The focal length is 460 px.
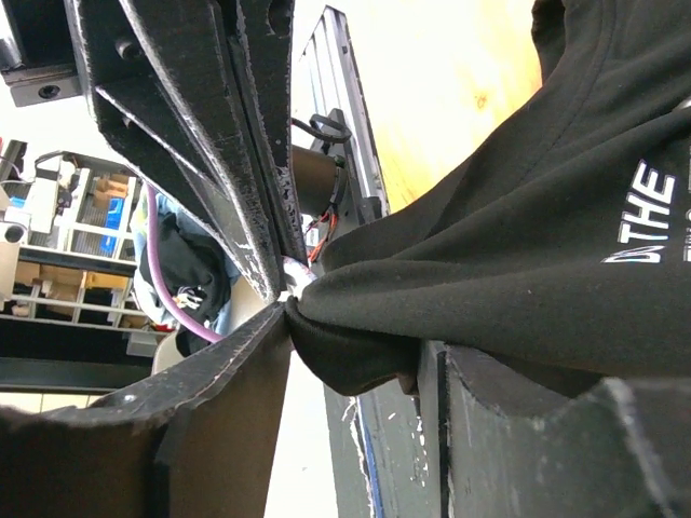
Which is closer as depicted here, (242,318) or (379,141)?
(379,141)

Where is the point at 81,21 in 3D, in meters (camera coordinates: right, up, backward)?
(-0.063, 0.057, -0.114)

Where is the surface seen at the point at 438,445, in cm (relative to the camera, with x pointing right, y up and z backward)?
(2.1, -4.1, -10.0)

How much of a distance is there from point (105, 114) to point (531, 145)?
140 mm

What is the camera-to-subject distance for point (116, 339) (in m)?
4.255

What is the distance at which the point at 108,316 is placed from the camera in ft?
13.851

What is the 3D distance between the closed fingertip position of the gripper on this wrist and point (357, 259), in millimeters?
17

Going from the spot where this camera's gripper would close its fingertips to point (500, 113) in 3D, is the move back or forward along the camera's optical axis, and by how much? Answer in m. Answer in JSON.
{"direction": "forward", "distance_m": 0.140}

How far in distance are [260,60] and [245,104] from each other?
0.011 meters

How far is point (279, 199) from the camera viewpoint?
5.24 inches

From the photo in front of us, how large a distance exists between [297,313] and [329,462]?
0.298 m

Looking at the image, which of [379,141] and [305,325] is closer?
[305,325]

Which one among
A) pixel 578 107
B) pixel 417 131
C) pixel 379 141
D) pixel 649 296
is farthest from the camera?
pixel 379 141

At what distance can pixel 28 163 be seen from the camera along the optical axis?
0.729m

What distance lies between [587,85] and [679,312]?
106mm

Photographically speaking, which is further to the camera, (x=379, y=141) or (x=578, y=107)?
(x=379, y=141)

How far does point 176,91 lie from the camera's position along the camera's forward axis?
0.109 meters

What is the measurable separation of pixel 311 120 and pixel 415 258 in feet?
1.297

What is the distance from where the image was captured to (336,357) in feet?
0.419

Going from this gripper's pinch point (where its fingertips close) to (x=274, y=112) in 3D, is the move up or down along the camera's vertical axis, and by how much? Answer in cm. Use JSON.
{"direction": "up", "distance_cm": 5.6}

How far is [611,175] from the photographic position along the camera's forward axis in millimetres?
138

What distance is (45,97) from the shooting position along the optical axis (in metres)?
0.143

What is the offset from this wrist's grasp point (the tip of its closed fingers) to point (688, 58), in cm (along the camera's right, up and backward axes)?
(11.6, 8.7, -0.3)

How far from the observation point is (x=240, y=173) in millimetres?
124

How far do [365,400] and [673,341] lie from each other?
291mm

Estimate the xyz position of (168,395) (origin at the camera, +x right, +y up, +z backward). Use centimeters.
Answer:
(-2.9, -2.2, -7.8)

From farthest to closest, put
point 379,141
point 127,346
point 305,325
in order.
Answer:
point 127,346
point 379,141
point 305,325
